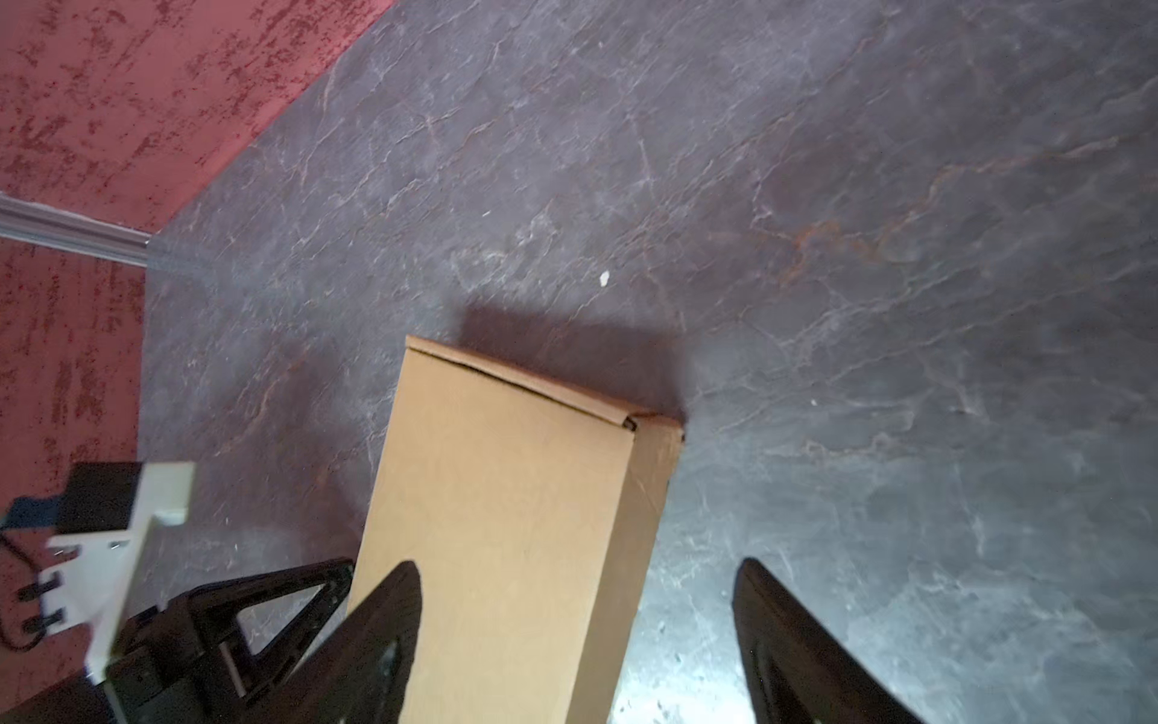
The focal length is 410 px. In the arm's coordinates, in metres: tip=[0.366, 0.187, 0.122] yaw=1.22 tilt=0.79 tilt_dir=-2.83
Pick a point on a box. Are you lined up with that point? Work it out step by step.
Box: at (520, 486)
Going straight down, the gripper lands at: (693, 496)
Offset right in the picture ≈ -0.067 m
Offset up in the picture ≈ 0.004 m
Picture right, in the arm's axes = (cos(yaw), sin(yaw)) = (cos(1.22), sin(1.22)) = (0.344, 0.939)
Picture up, in the arm's axes = (-sin(yaw), cos(yaw)) = (-0.939, 0.344)
Move = offset right · picture right + offset up · picture up = -0.067 · (0.344, 0.939) + 0.004 · (-0.939, 0.344) = (-0.027, -0.062) m
Goal = tip + move = (0.366, 0.187) + (-0.027, -0.062) = (0.339, 0.125) m
Length of the move = √((-0.027)² + (-0.062)²) = 0.068 m
Lined up (within 0.02 m)? 0.068 ≥ 0.02, so no
